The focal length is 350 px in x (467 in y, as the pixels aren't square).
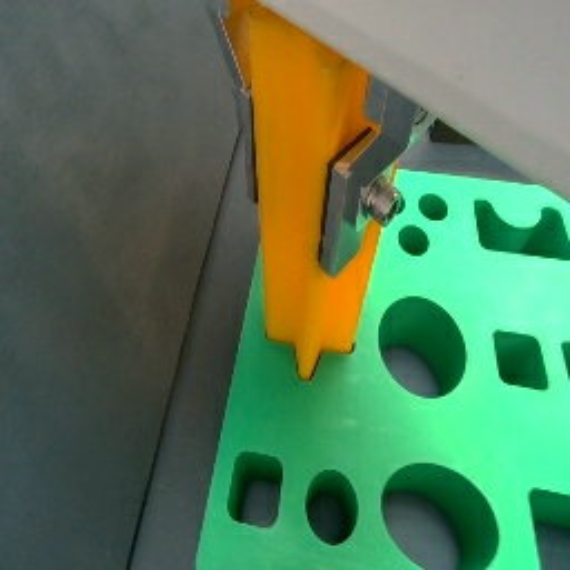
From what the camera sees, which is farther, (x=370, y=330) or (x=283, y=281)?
(x=370, y=330)

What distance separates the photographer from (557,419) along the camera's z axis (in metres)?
0.190

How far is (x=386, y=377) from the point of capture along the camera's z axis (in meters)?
0.206

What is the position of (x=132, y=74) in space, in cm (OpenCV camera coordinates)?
(-12.4, -13.6, 29.5)

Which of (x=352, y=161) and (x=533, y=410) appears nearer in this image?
(x=352, y=161)

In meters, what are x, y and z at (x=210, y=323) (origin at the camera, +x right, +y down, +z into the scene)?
(-0.055, 0.022, 0.285)

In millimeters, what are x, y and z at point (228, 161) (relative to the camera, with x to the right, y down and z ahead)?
(-51, -97, 359)

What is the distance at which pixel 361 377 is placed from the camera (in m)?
0.206

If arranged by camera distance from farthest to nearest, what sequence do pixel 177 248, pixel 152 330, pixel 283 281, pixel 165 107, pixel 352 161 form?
pixel 165 107
pixel 177 248
pixel 152 330
pixel 283 281
pixel 352 161

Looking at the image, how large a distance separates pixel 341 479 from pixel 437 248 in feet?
0.454

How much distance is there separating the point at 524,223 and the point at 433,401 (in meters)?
0.135

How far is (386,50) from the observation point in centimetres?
7.2

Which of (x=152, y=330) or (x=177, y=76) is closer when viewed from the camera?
(x=152, y=330)

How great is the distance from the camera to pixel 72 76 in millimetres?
255

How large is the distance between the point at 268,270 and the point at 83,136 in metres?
0.178

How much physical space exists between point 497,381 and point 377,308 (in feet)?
0.246

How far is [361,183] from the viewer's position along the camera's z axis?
11.5 cm

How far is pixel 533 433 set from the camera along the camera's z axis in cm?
18.7

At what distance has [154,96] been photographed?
1.007 ft

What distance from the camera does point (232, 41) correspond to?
0.383ft

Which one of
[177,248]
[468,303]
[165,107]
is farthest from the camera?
[165,107]

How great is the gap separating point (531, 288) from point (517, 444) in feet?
0.277

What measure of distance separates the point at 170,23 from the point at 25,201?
0.685 feet
